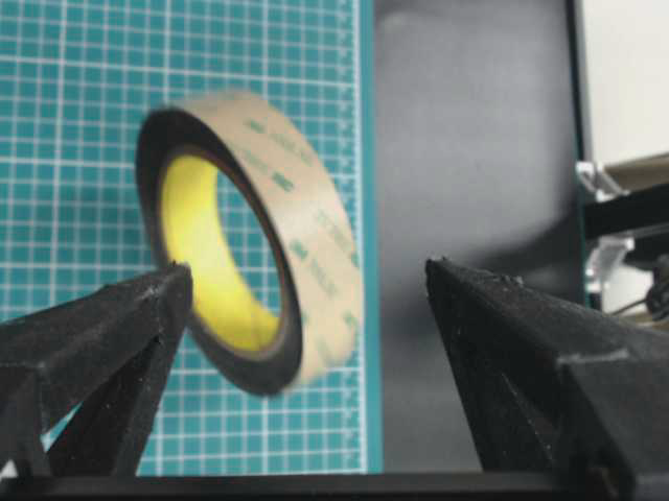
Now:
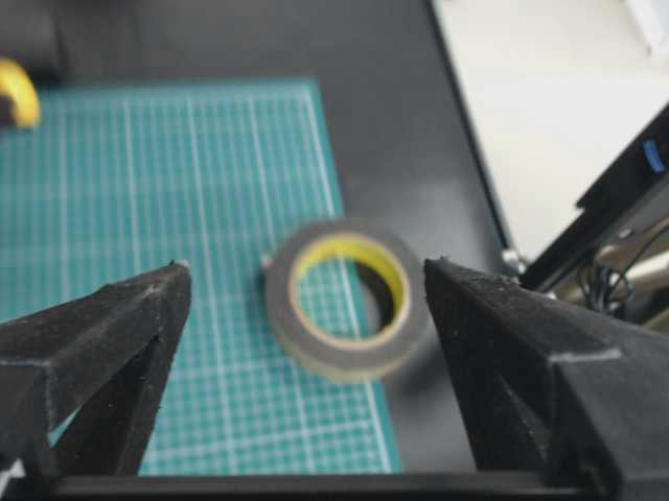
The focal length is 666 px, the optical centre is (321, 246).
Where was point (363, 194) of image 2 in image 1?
[407, 40]
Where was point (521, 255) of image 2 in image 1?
[599, 170]
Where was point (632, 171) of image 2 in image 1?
out of view
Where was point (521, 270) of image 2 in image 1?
[595, 192]
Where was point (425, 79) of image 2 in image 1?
out of view
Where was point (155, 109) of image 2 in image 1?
out of view
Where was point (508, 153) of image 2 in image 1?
[619, 16]
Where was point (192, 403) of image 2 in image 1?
hidden
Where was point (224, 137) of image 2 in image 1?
out of view
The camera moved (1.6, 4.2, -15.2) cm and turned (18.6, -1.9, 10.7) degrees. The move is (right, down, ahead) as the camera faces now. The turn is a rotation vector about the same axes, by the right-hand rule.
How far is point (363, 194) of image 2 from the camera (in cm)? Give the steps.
Same point in image 1: (407, 40)
Lens distortion: small
With the camera's turn undone = (407, 40) rotated by (-18.6, 1.9, -10.7) degrees = (407, 247)
Disparity in y = 247 − 194 = 53 px
Pixels from centre = 247 − 246 = 1 px
Depth = (focal length × move down − pixels from centre × move ahead) ÷ disparity = (666 × 4.2 − 1 × (-15.2)) ÷ 53 = (2797.2 − (-15.2)) ÷ 53 = 2812.4 ÷ 53 = 53.1 cm
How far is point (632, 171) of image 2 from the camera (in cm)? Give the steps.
Same point in image 1: out of view, so can't triangulate
Depth ≈ 36.4 cm
